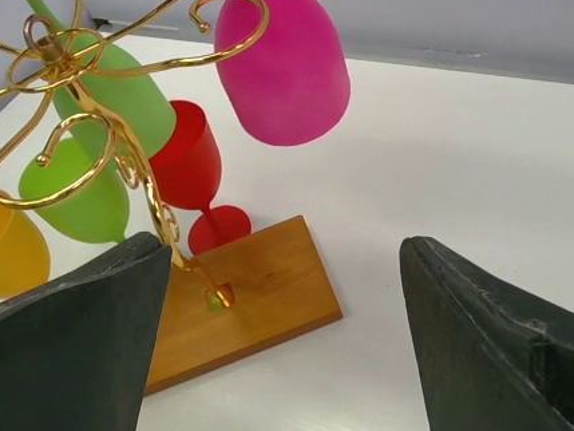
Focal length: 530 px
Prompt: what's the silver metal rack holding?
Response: The rack is actually gold-coloured, and it's holding colourful plastic-looking goblets.

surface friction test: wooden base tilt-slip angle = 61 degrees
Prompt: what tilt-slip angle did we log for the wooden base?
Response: 61 degrees

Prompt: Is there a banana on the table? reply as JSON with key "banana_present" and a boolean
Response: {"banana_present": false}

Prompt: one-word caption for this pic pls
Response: Goblets

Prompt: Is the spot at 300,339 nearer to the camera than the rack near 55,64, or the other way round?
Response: rack near 55,64

